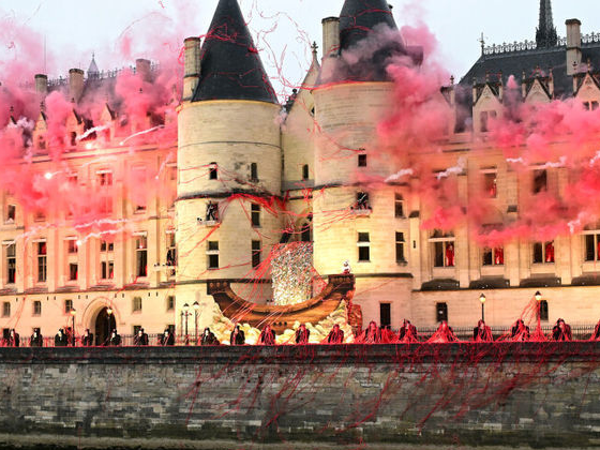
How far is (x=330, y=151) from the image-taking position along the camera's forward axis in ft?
197

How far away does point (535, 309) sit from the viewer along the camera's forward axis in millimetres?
57894

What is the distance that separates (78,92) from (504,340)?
36.9m

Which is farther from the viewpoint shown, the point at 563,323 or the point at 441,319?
the point at 441,319

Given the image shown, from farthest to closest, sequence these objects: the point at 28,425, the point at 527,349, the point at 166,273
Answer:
the point at 166,273 > the point at 28,425 > the point at 527,349

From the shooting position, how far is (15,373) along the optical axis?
57452mm

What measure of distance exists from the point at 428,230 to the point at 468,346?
13079mm

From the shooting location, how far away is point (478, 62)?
6710 centimetres

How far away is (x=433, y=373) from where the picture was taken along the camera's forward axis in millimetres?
48536

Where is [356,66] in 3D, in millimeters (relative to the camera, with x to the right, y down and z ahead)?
(2565, -7207, 59925)

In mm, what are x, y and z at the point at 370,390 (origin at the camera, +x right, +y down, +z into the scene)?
(2630, 6205, 49582)

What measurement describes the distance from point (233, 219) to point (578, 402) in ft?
74.3

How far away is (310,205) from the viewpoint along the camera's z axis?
216ft

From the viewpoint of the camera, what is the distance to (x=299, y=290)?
201 ft

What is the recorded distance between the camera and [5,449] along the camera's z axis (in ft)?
186

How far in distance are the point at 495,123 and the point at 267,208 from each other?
40.5 feet

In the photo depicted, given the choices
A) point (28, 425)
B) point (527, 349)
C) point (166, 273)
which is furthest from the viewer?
point (166, 273)

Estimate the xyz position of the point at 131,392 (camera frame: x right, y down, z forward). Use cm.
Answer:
(-694, 689, 5417)

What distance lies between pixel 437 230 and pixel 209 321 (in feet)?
37.4

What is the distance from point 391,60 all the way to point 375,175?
17.3 feet

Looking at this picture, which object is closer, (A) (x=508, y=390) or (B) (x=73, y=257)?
(A) (x=508, y=390)

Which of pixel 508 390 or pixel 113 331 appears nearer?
pixel 508 390

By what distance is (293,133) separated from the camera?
66849mm
